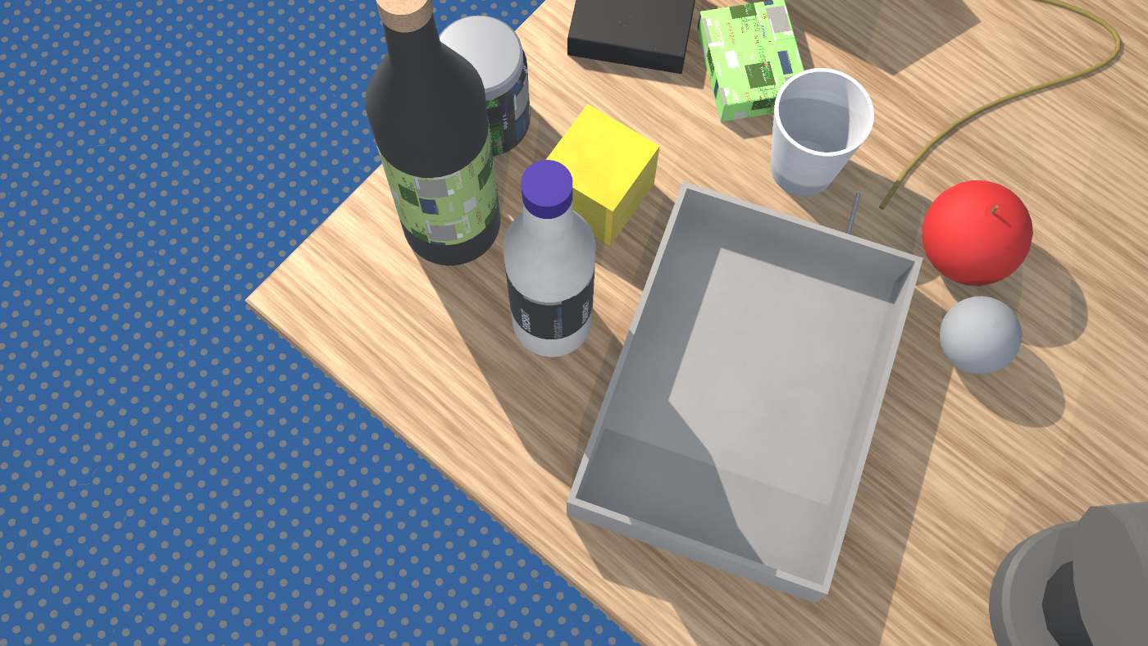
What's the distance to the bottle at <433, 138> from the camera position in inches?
About 30.0 inches from the camera.
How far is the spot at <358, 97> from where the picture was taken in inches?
76.2 inches, roughly.
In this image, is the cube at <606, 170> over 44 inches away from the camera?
nope
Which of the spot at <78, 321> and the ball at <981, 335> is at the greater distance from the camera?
The spot at <78, 321> is further away.
